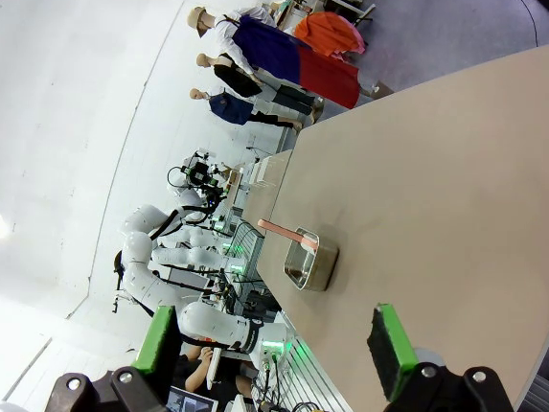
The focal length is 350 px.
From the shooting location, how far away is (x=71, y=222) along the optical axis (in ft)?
14.348

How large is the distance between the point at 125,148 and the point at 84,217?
1126 millimetres

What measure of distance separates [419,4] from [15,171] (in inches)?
214.12

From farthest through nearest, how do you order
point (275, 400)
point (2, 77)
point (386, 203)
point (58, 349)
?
point (2, 77)
point (58, 349)
point (275, 400)
point (386, 203)

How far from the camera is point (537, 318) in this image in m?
0.265

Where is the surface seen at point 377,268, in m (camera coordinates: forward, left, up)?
(0.590, -0.182, -0.111)

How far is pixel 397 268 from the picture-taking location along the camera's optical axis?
0.531 m

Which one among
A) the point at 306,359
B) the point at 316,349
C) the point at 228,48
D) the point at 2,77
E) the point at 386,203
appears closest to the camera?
the point at 386,203

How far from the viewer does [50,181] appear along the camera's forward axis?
422.7 cm

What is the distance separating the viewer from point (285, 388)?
42.86 inches

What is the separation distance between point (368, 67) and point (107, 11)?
378.1cm

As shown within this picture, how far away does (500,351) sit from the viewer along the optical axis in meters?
0.296

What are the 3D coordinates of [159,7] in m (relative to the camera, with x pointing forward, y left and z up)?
(4.300, 1.686, 2.915)

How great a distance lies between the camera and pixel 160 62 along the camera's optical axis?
4436 mm

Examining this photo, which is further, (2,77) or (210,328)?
(2,77)

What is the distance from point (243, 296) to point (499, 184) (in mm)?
2111

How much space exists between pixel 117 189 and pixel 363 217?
4.515m

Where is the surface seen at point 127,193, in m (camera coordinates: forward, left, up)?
(4.570, 2.058, 0.195)

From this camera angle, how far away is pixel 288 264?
2.921 feet

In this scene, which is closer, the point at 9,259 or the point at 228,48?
the point at 228,48

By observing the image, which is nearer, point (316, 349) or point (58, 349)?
point (316, 349)

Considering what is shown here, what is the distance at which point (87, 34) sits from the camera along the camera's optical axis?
408.8cm

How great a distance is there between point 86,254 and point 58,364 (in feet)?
5.979
